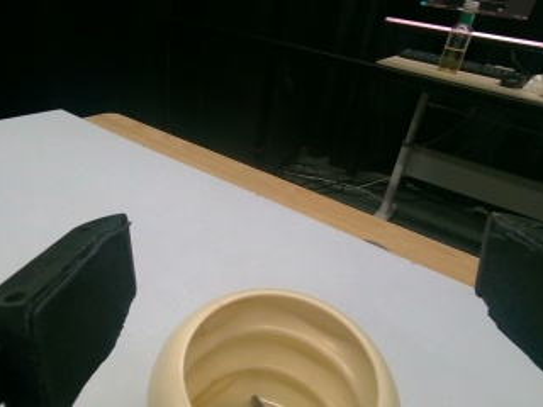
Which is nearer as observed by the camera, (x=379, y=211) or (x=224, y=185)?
(x=224, y=185)

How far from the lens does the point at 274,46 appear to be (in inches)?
46.11

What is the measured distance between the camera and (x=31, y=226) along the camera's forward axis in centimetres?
35.0

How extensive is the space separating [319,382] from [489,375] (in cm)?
16.5

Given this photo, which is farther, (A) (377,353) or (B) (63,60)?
(B) (63,60)

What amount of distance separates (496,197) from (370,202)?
57.6cm

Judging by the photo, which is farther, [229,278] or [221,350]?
[229,278]

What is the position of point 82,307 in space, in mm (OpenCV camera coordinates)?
(-35, 20, 69)

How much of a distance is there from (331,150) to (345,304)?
196.2 centimetres

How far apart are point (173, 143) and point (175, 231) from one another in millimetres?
276

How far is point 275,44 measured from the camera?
45.96 inches

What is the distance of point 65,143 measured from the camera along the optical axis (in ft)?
1.676

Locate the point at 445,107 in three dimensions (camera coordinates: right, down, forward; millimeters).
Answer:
(752, -415, 1589)

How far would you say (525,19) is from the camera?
4.221ft

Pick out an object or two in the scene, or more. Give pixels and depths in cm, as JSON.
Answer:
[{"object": "white table", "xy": [14, 178], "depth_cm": 41.6}, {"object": "cream ribbed bowl", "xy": [272, 360], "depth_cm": 21.0}]

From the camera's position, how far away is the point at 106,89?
1.338m

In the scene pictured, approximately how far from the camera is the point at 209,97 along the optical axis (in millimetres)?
1594

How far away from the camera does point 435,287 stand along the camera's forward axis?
364 mm
